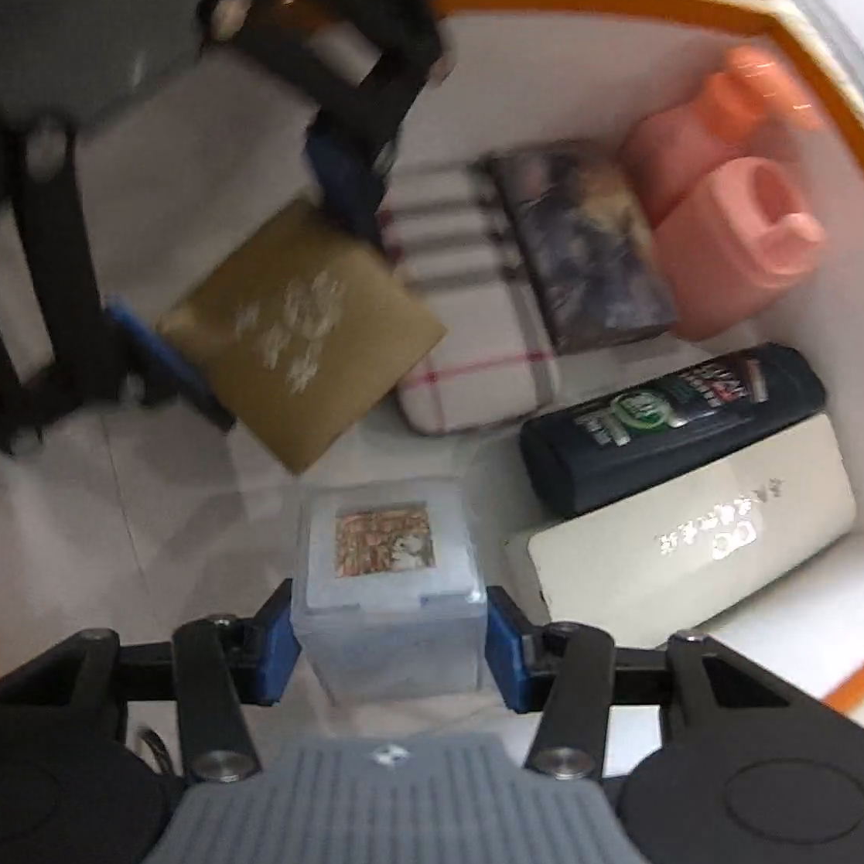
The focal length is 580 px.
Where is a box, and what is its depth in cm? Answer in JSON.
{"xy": [389, 594], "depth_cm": 12.1}
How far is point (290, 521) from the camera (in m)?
0.21
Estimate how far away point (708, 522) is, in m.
0.19
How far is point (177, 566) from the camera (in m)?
0.20
